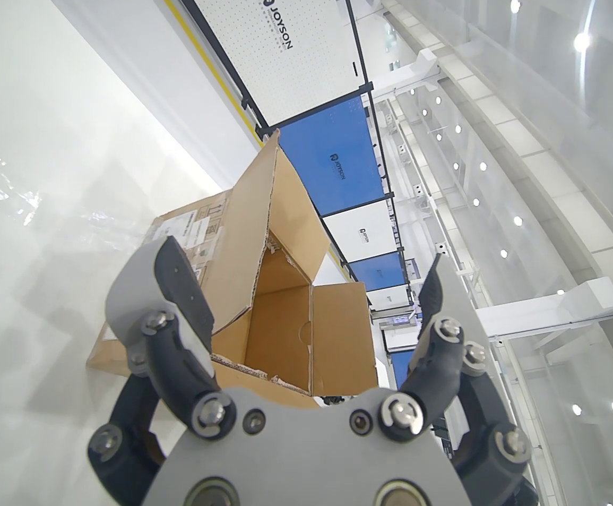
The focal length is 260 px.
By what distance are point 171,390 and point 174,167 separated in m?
0.52

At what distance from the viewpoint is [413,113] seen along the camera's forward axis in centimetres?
690.5

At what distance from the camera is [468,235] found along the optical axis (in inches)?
245.30

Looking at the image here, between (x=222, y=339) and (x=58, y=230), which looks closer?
(x=58, y=230)

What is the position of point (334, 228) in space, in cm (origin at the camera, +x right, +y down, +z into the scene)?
(41.4, -37.1, 375.2)

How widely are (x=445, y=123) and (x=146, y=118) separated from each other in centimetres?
757.5

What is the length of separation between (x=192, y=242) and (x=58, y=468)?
267 mm

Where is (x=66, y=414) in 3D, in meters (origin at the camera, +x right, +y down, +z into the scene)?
(-0.253, 0.171, 0.256)

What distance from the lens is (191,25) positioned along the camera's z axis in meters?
1.77

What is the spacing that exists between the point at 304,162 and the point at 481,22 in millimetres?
5436

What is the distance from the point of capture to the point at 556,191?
13.432ft

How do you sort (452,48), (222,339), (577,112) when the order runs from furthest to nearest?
(452,48)
(577,112)
(222,339)

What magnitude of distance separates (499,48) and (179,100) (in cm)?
624.1

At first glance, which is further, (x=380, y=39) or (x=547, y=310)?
(x=380, y=39)

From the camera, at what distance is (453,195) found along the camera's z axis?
6.51 metres

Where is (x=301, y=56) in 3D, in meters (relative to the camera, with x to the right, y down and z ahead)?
(-0.043, -1.606, 1.966)

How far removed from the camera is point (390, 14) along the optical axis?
5936 millimetres

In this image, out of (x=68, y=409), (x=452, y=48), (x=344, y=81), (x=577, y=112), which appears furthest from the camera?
(x=452, y=48)

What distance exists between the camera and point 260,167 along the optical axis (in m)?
0.29

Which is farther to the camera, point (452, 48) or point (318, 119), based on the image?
point (452, 48)

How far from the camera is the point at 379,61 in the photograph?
606.8 centimetres

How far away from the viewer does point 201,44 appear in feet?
6.09

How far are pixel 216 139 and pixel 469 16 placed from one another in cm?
656.6
